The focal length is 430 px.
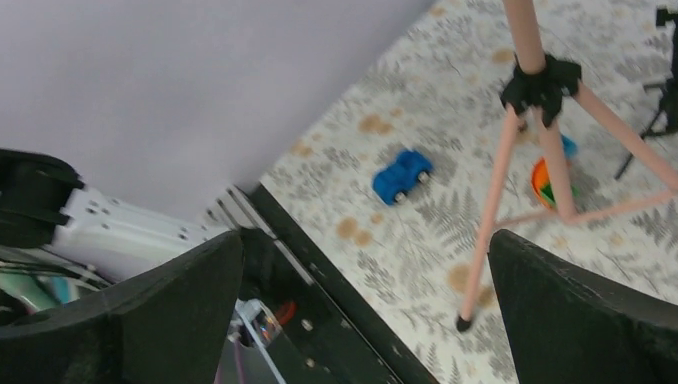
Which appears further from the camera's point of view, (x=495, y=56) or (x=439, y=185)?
(x=495, y=56)

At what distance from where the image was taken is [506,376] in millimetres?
480

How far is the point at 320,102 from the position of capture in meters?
0.934

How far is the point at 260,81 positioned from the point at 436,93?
335 millimetres

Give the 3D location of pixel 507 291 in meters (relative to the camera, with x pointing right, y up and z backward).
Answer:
(0.051, -0.030, -0.127)

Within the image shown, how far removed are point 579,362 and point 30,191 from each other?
542 mm

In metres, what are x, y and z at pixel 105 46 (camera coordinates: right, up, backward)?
(-0.355, 0.222, -0.675)

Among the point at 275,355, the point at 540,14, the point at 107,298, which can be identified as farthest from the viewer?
the point at 540,14

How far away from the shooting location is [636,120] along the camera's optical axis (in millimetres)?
553

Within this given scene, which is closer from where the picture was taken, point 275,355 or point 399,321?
point 399,321

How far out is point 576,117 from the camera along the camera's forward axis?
1.972 feet

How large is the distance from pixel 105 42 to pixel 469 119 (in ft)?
1.903

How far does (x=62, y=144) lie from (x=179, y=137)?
17.8cm

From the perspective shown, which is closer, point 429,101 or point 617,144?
point 617,144

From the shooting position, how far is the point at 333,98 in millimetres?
946

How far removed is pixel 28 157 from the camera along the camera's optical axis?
0.492 meters

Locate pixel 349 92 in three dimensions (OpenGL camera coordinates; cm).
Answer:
(2.3, 20.7, -89.7)

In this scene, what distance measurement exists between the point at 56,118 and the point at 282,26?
40.1 cm

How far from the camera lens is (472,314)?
508 mm

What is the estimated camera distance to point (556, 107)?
0.315m

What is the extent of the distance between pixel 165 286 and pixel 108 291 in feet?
0.040

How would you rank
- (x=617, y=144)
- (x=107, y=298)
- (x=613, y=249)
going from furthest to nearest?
(x=617, y=144) → (x=613, y=249) → (x=107, y=298)

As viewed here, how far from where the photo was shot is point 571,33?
2.245 feet
